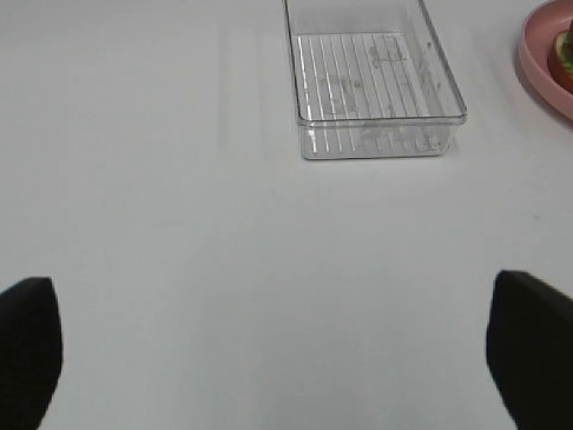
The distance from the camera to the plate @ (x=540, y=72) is 0.515 m.
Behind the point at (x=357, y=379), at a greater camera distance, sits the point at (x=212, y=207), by 0.075 m.
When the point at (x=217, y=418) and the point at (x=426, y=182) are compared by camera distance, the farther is the point at (x=426, y=182).
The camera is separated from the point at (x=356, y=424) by 0.352 m.
